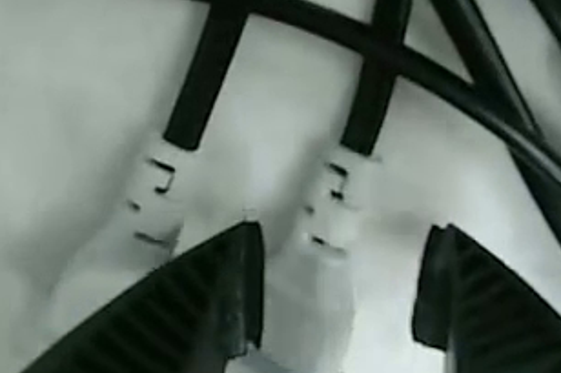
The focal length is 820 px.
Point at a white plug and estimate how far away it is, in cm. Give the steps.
Pixel: (294, 372)
Opposite edges: (267, 268), (353, 294)
Size in pixels = √((353 - 267)² + (294 - 268)²) = 90 px
Real size ≈ 1.4 cm
Distance from the camera = focal length × real size / size in pixels = 820 × 1.4 / 90 = 12.8 cm
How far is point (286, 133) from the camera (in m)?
0.12
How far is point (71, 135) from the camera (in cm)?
11.6
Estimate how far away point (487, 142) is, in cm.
11.6
